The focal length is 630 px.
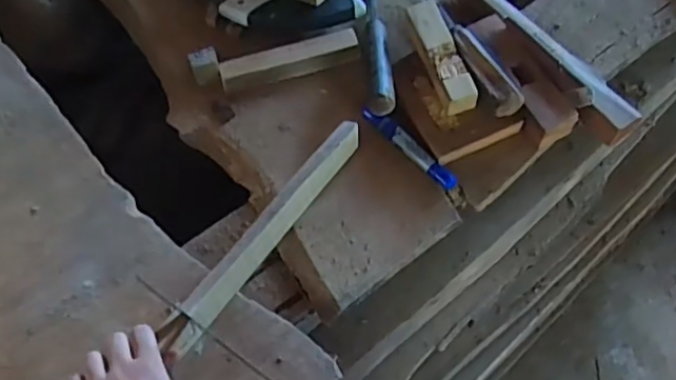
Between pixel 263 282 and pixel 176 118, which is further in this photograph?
pixel 176 118

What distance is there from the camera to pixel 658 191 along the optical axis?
112.7 centimetres

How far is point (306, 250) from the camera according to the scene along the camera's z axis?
2.124 ft

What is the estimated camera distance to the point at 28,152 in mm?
695

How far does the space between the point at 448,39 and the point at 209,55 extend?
27.2cm

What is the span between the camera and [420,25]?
28.05 inches

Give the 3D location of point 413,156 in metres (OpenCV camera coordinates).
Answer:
(0.082, -0.036, 0.679)

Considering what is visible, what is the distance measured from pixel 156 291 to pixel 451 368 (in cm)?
50.0

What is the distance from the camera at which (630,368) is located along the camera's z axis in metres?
1.407

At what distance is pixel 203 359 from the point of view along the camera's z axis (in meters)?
0.586

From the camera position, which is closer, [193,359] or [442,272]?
[193,359]

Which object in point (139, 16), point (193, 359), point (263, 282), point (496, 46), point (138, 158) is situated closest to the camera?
point (193, 359)

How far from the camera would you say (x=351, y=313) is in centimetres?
74.5

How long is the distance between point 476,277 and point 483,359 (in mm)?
229

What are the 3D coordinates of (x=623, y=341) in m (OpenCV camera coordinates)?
(0.680, 0.361, 1.442)

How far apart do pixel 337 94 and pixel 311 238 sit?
0.590 ft

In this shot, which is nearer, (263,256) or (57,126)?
(263,256)

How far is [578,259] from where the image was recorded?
3.370 ft

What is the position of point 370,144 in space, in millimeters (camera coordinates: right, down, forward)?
(36, -49, 690)

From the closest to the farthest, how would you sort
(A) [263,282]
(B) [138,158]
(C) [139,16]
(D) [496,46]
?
(A) [263,282] → (D) [496,46] → (C) [139,16] → (B) [138,158]

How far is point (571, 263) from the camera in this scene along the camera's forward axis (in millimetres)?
1020

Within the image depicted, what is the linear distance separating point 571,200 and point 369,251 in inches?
13.89

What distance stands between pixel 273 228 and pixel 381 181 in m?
0.132
